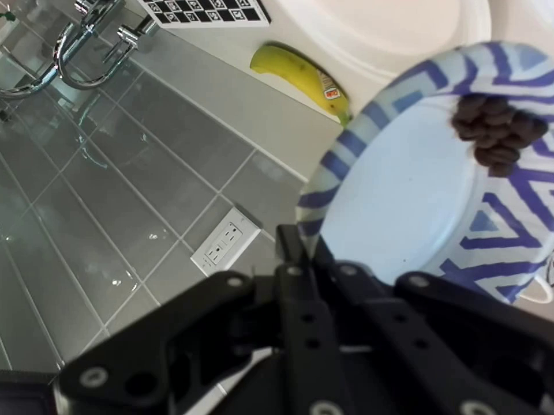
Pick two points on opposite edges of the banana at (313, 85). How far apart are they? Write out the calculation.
Actual span ~ 14.9 cm
Endpoints: (257, 51), (348, 107)
Span in pixels = sqrt((348 - 257)**2 + (107 - 51)**2) = 107 px
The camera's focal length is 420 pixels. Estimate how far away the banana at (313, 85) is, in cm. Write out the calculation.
Depth = focal length * actual span / span in pixels = 420 * 14.9 / 107 = 58.5 cm
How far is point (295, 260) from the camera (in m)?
0.135
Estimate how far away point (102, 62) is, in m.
1.084
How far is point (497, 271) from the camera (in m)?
0.190
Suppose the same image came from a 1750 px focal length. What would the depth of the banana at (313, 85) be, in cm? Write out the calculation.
Depth = focal length * actual span / span in pixels = 1750 * 14.9 / 107 = 243.7 cm
